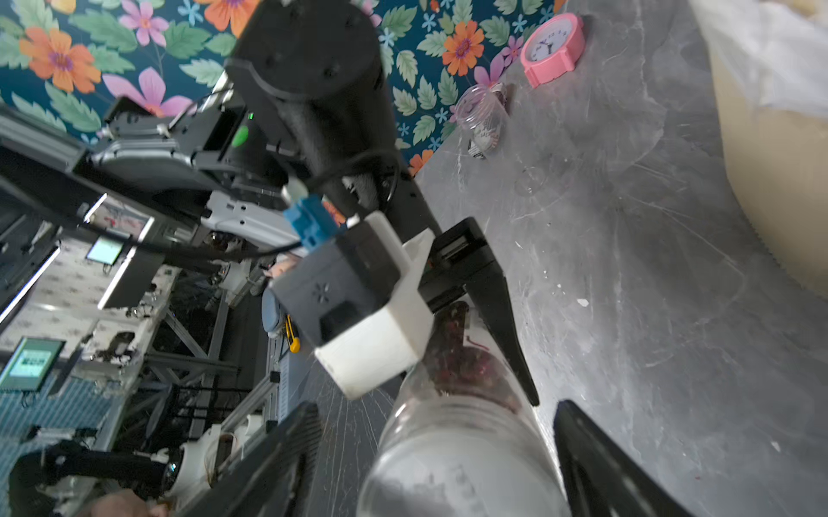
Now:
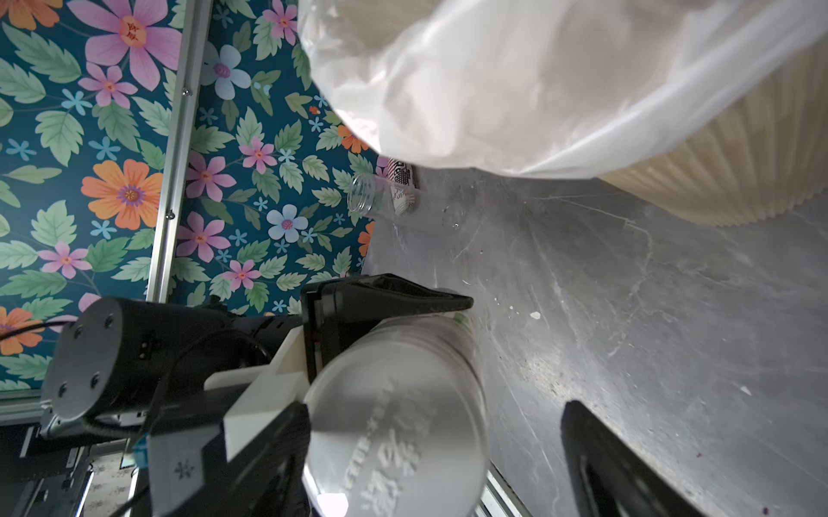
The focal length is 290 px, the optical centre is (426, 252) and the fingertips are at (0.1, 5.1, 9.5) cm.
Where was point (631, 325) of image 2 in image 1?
[683, 349]
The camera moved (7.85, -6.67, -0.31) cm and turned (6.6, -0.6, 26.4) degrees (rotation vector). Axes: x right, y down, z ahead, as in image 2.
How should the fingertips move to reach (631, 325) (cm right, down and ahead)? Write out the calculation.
Match in image 1: (683, 349)
Lens distortion: small
Corrected for the turn = (683, 349) rotated by (-6.6, 0.6, -26.4) degrees = (719, 256)
Parallax in x = 719 - 631 = 88 px
Pixels from centre = 719 - 426 = 293 px
Depth = (focal length * move right - pixels from centre * move ahead) / parallax = (290 * 7.85 - 293 * (-0.31)) / 88 = (2276.5 - (-90.83)) / 88 = 2367.33 / 88 = 26.9 cm
Right of the camera: about 18.9 cm
Down from the camera: about 6.4 cm
From the fingertips = (right, down, depth) - fingertips = (18.9, 6.4, 26.9) - (0.1, 5.1, 9.5) = (18.8, 1.3, 17.4) cm
Between the fingers? no
